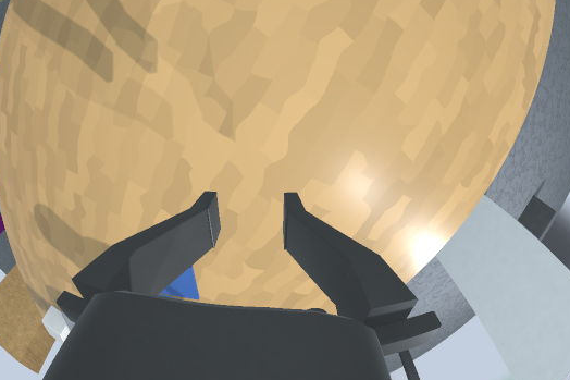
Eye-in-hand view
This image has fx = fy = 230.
**Question:** how far do I still have to push forward to be even with the point at (518, 86)
(Unit: centimetres)
**Answer:** Around 5.3 cm.

**Question:** If the end effector should aim straight at the point at (40, 267), what in-plane move is needed (centimetres)?
**Answer:** Left by 36.0 cm, then down by 17.4 cm.

**Question:** how far is the hand from the point at (50, 194) at the finger tips
(Unit: centimetres)
**Answer:** Around 22.3 cm.

